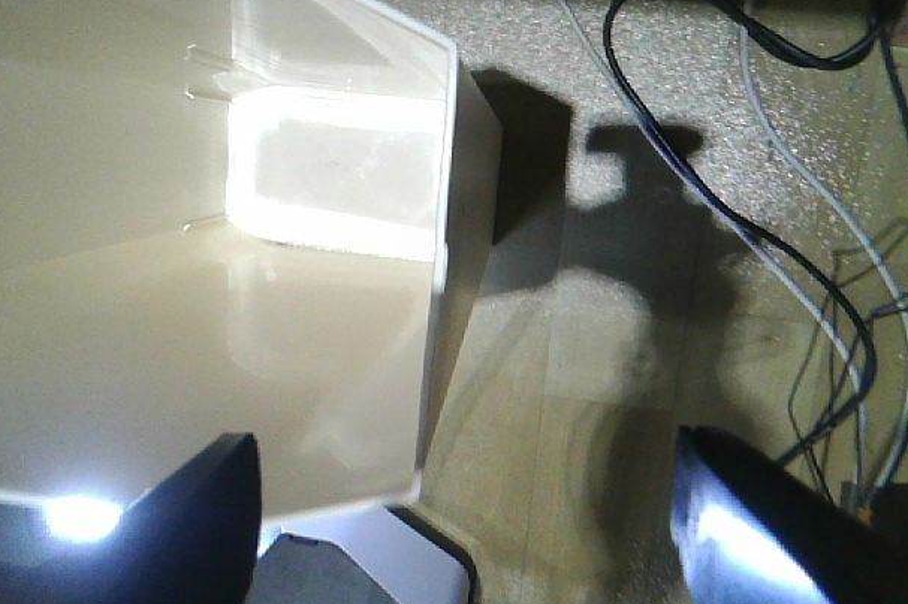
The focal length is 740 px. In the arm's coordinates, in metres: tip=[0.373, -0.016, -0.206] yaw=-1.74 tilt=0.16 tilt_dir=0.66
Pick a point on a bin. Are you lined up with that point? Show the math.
Bin: at (174, 310)
Spot straight below the gripper: (544, 169)
Offset right in the picture ≈ -0.235 m
Offset up in the picture ≈ -0.078 m
Picture right, in the arm's axes = (cos(yaw), sin(yaw)) = (cos(-1.74), sin(-1.74)) = (-0.168, -0.986)
Picture up, in the arm's axes = (-sin(yaw), cos(yaw)) = (0.986, -0.168)
Move = offset right × picture right + offset up × picture up = -0.235 × (-0.168, -0.986) + (-0.078) × (0.986, -0.168) = (-0.037, 0.245) m
Goal = tip + move = (0.373, -0.016) + (-0.037, 0.245) = (0.336, 0.229) m
Length of the move = √((-0.037)² + 0.245²) = 0.248 m
Lined up (within 0.02 m)? 0.248 ≥ 0.02, so no
